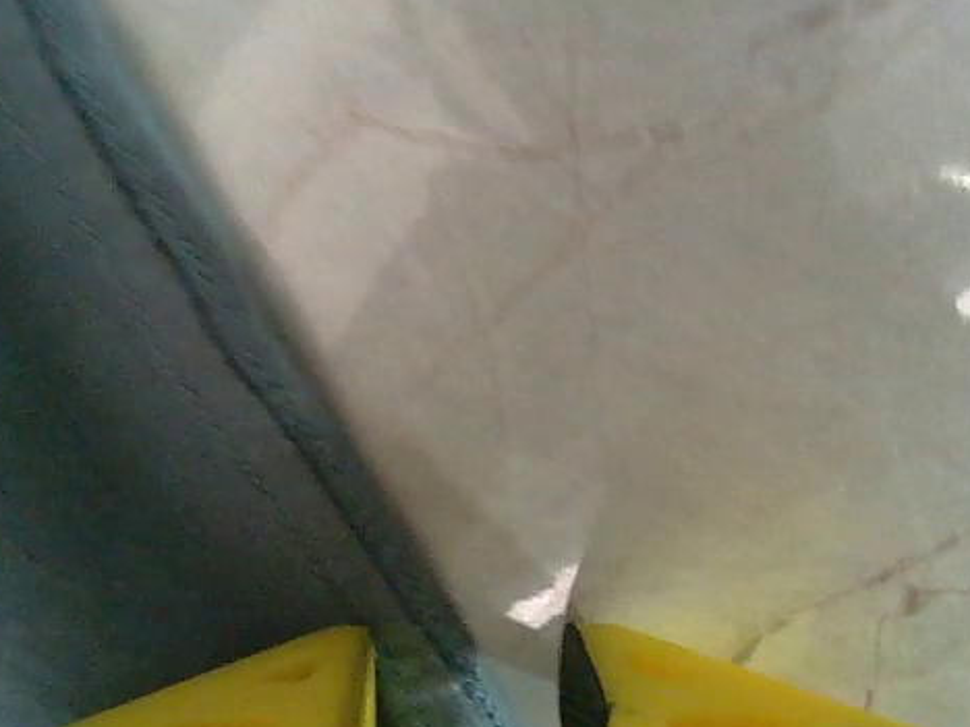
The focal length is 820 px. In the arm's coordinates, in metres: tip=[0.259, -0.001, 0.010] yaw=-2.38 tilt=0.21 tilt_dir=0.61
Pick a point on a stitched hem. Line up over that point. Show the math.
Stitched hem: at (208, 317)
Where the gripper would land: (469, 668)
Gap right in the image ≈ -0.025 m
Gap up in the image ≈ 0.042 m
Image right, in the arm's axes = (cos(yaw), sin(yaw)) = (cos(-2.38), sin(-2.38)) = (-0.724, -0.690)
Image up, in the arm's axes = (-sin(yaw), cos(yaw)) = (0.690, -0.724)
Move = gap right * image right + gap up * image up = -0.025 * (-0.724, -0.690) + 0.042 * (0.690, -0.724) = (0.047, -0.013) m
Goal = tip + move = (0.259, -0.001) + (0.047, -0.013) = (0.306, -0.014) m
Length of the move = sqrt(0.047^2 + (-0.013)^2) = 0.049 m
Lined up before the move (within 0.02 m)? 0.049 >= 0.02, so no
